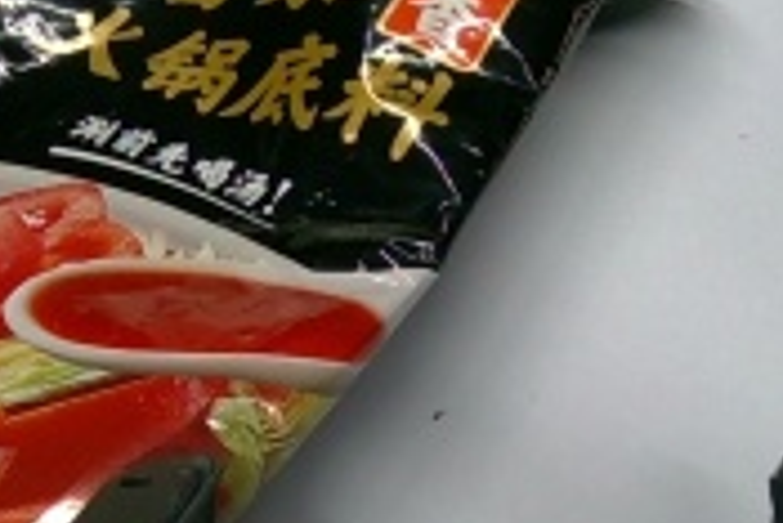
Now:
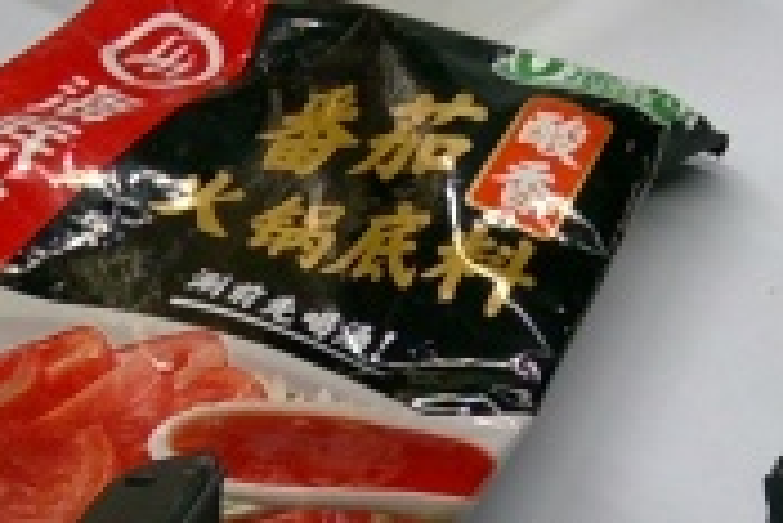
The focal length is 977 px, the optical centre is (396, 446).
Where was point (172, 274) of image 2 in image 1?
[54, 121]
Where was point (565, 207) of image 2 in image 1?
[492, 35]
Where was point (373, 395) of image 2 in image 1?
[260, 250]
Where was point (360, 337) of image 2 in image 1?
[254, 187]
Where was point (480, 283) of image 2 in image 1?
[388, 123]
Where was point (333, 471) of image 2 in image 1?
[201, 334]
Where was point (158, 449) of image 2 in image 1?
[14, 313]
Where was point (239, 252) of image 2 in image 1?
[132, 96]
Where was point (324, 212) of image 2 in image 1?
[227, 48]
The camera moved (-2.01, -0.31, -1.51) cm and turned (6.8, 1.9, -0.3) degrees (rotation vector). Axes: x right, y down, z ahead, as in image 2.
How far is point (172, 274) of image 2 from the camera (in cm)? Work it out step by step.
Same point in image 1: (54, 121)
Lens distortion: small
Corrected for the turn = (54, 121) rotated by (-6.8, -1.9, 0.3) degrees = (30, 241)
Disparity in x = 30 - 172 = -142 px
Pixels from centre = 30 - 396 = -366 px
Depth = (focal length × move right - pixels from centre × move ahead) / disparity = (977 × (-2.01) - (-366) × (-1.51)) / (-142) = (-1963.77 - 552.66) / (-142) = -2516.43 / (-142) = 17.7 cm
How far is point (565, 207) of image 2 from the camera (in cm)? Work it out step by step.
Same point in image 1: (492, 35)
Lens distortion: small
Corrected for the turn = (492, 35) rotated by (-6.8, -1.9, 0.3) degrees = (458, 167)
Disparity in x = 458 - 565 = -107 px
Pixels from centre = 458 - 396 = 62 px
Depth = (focal length × move right - pixels from centre × move ahead) / disparity = (977 × (-2.01) - 62 × (-1.51)) / (-107) = (-1963.77 - (-93.62)) / (-107) = -1870.15 / (-107) = 17.5 cm
